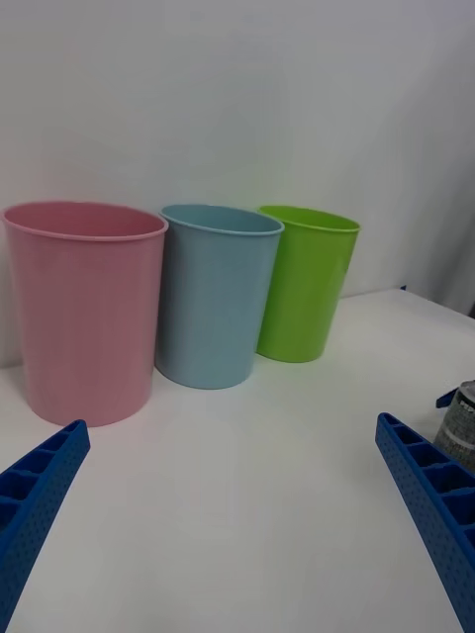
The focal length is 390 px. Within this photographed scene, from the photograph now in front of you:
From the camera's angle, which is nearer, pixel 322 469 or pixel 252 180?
pixel 322 469

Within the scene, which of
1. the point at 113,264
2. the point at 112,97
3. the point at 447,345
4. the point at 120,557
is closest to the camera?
the point at 120,557

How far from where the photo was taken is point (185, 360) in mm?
523

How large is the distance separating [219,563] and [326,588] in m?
0.088

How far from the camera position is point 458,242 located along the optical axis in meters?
1.181

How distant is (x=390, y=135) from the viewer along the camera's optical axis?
79.3 cm

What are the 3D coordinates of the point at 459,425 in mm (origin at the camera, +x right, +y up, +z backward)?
(227, -109, -391)

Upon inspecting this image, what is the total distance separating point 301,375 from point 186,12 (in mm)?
509

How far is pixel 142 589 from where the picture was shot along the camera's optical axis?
291 mm

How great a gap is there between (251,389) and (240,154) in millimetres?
359

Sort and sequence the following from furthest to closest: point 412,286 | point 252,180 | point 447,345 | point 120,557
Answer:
1. point 412,286
2. point 447,345
3. point 252,180
4. point 120,557

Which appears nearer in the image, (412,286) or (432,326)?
(432,326)

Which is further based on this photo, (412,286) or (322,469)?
(412,286)

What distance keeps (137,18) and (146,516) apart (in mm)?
534

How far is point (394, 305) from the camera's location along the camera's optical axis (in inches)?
36.58

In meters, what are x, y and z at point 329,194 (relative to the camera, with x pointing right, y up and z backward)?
(0.181, 0.242, -0.755)

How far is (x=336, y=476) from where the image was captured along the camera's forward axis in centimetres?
42.1

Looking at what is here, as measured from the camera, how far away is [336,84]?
65.9cm

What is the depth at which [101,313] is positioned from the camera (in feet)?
1.272

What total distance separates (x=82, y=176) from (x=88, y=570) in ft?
1.393

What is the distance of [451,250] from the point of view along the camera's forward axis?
1178 millimetres

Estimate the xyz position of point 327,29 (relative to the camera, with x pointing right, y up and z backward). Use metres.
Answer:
(0.142, 0.451, -0.600)

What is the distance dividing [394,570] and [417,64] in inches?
33.66
